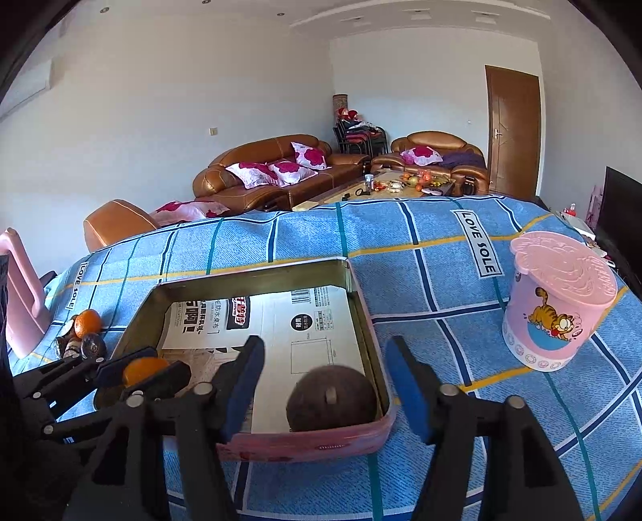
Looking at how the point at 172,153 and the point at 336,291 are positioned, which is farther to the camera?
the point at 172,153

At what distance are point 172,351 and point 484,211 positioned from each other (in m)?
0.394

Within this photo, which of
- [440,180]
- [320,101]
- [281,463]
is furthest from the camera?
[320,101]

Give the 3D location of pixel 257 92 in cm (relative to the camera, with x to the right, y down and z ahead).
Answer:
(-83.0, -229.1, 237.1)

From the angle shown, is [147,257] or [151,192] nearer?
[147,257]

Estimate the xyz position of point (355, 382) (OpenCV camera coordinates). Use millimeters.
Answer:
(16, 55, 120)

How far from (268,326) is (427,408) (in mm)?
173

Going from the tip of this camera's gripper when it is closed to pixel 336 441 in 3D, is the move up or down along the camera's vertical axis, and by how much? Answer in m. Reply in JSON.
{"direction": "down", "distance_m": 0.041}

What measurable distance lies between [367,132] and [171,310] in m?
3.765

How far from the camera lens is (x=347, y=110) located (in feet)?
11.077

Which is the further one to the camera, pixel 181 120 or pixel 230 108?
pixel 230 108

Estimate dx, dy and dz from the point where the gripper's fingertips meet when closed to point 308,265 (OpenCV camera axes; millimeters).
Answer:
(-15, -46, 93)

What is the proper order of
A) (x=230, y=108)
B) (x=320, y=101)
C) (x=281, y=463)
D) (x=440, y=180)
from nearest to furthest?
(x=281, y=463) → (x=440, y=180) → (x=230, y=108) → (x=320, y=101)

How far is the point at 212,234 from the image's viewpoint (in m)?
0.287

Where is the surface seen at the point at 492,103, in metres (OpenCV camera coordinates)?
(2.540, -2.592, 2.341)

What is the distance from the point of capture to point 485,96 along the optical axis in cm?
233.0

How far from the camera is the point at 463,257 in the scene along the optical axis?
23.1 cm

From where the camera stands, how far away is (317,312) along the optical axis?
8.85 inches

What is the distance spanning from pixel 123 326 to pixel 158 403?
0.832 feet

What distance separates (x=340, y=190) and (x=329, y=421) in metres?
1.759

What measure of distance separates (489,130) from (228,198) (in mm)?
3739

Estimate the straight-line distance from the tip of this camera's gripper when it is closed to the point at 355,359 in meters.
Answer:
0.061

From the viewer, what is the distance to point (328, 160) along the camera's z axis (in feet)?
10.031

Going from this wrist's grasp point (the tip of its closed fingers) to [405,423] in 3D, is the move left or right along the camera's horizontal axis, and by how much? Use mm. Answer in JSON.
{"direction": "right", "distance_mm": 51}

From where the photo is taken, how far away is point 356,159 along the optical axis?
3026 millimetres

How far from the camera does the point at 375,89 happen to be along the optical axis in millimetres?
3147

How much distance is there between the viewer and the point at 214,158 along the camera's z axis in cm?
227.5
